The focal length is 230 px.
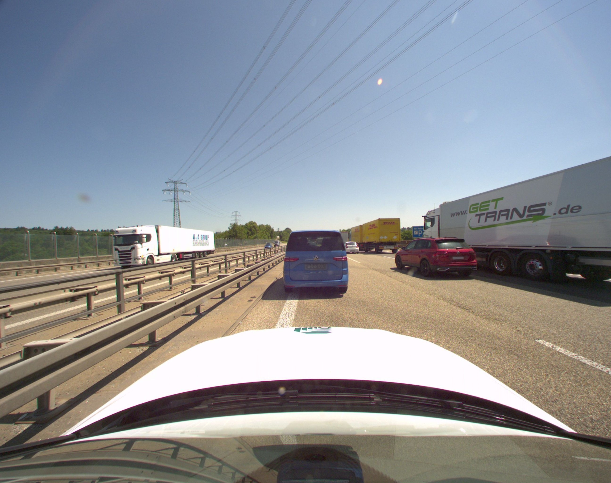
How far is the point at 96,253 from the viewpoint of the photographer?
25441 millimetres

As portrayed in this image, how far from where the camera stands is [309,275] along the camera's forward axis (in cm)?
625

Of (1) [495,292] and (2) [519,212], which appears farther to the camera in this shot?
(2) [519,212]

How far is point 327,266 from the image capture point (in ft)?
20.6

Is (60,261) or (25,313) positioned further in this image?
(60,261)

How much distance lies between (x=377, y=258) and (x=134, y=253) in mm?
22598

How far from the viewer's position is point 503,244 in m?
9.30

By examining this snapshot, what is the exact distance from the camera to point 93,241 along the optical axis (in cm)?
2543

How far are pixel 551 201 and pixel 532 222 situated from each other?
91cm

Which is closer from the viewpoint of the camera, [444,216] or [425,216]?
[444,216]

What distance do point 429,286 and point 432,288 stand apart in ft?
0.36

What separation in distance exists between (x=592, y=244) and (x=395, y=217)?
20128 millimetres

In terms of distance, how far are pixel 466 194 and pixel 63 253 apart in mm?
33501

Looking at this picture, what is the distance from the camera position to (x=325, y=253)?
20.6 ft

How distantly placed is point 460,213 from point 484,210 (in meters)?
1.51

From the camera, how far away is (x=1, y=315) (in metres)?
3.47

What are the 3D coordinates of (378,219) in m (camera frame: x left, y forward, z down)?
(-7.92, 26.19, -2.36)

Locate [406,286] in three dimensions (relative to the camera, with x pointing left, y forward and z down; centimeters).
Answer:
(-313, 742, 149)

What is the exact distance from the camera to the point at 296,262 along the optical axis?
20.6 ft

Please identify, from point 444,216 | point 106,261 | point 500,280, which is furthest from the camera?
point 106,261

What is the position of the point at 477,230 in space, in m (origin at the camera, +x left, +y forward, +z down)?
(-7.92, 10.82, -0.47)

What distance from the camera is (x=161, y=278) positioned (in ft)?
24.3

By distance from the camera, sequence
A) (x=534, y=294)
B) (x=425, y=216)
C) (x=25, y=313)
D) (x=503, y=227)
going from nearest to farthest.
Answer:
1. (x=25, y=313)
2. (x=534, y=294)
3. (x=503, y=227)
4. (x=425, y=216)
